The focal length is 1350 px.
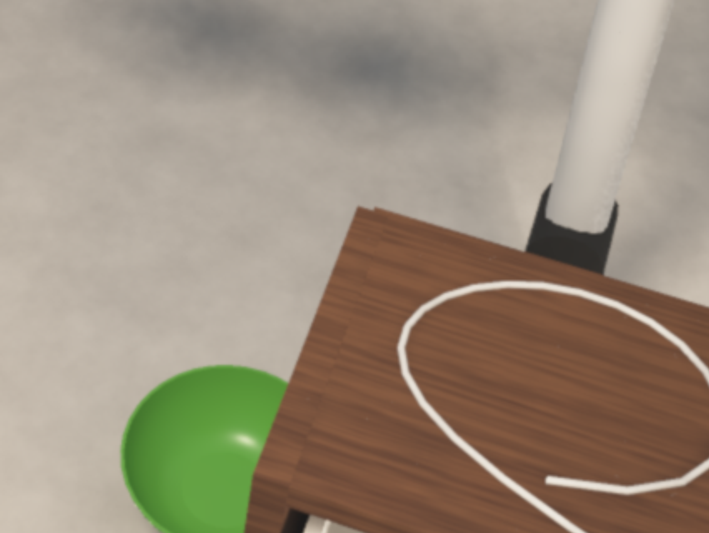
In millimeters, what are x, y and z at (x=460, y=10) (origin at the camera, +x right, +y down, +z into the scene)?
(121, -293, 1551)

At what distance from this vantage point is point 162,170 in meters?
1.331

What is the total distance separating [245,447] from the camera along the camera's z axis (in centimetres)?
113.6

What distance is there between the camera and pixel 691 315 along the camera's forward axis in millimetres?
717

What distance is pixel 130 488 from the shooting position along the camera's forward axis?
1037 millimetres

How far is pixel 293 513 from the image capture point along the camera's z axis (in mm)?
705

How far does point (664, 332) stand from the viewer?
703mm

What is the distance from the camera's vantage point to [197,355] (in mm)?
1195

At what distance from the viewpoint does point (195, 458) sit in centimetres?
112.3

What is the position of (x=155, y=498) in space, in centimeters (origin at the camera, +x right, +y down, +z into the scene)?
(-15.9, 18.6, 108.1)

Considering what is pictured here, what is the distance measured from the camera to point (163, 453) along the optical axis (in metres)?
1.111
